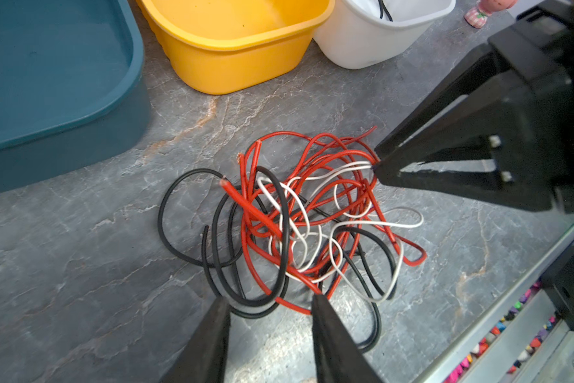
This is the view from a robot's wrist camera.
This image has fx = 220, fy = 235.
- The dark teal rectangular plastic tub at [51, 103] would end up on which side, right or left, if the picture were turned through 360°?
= left
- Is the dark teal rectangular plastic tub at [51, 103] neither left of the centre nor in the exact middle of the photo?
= no
